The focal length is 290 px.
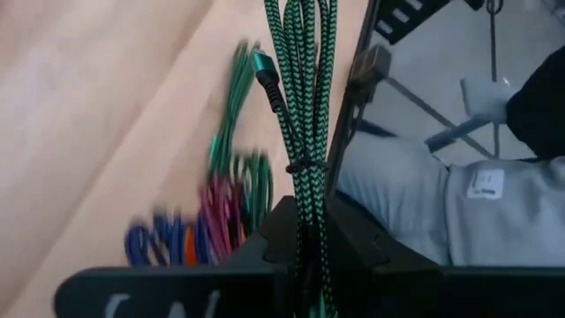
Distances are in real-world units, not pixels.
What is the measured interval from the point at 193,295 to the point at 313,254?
0.063m

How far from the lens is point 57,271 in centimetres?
20.8

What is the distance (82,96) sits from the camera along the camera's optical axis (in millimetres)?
246

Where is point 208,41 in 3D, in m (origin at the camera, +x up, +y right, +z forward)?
(0.135, -0.086, 0.323)

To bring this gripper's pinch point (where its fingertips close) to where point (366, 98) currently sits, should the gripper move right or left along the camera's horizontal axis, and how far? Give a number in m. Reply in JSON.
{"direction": "right", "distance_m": 0.100}

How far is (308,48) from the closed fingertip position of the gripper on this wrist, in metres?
0.063

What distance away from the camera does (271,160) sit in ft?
1.055

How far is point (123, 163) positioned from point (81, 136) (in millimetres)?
39

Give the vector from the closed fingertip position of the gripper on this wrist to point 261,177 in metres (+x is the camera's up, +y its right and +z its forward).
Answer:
(0.002, -0.034, 0.192)

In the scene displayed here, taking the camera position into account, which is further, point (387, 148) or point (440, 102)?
point (440, 102)

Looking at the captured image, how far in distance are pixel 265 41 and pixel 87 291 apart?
366 millimetres

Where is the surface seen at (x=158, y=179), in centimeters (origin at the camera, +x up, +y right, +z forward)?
(-1.7, -11.5, 25.9)

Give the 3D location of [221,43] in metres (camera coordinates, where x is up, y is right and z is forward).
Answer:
(0.136, -0.074, 0.330)

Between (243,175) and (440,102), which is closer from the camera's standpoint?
(243,175)

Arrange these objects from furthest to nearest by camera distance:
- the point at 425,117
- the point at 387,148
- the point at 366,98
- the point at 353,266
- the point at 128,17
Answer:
the point at 425,117 → the point at 387,148 → the point at 366,98 → the point at 128,17 → the point at 353,266

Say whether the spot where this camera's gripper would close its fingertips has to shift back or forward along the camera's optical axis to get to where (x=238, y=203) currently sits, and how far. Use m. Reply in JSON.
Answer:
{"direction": "forward", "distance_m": 0.174}

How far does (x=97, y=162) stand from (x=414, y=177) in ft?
1.904

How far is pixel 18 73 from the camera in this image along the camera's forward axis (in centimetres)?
22.8

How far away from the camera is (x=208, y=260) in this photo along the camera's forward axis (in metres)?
0.253

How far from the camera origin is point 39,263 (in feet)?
0.670

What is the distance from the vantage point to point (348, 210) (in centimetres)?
9.3

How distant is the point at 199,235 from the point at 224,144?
0.093m

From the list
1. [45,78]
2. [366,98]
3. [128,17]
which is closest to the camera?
[45,78]

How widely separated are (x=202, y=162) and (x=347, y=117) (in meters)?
0.204

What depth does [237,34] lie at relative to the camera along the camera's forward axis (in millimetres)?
345

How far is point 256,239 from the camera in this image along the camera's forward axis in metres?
0.071

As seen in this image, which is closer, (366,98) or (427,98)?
(366,98)
